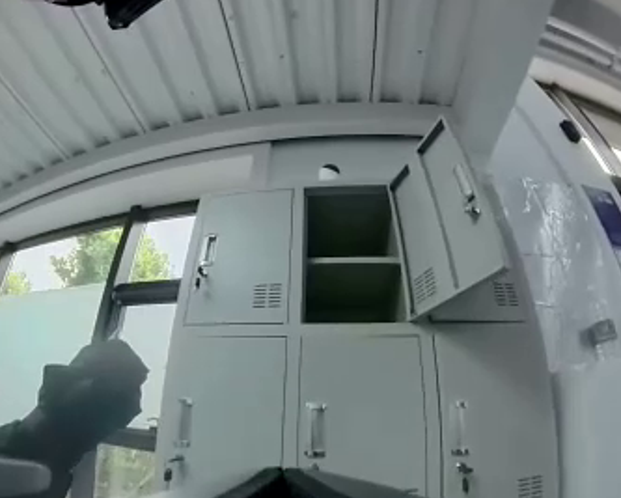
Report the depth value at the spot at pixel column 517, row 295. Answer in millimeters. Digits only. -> 616
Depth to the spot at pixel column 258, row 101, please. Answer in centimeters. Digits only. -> 165.7
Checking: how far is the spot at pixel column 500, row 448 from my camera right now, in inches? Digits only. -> 16.5
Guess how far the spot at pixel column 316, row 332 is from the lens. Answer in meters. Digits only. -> 0.588
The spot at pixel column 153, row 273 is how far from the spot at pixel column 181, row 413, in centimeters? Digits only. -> 127.0
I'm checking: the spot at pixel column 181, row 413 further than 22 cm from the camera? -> Yep.
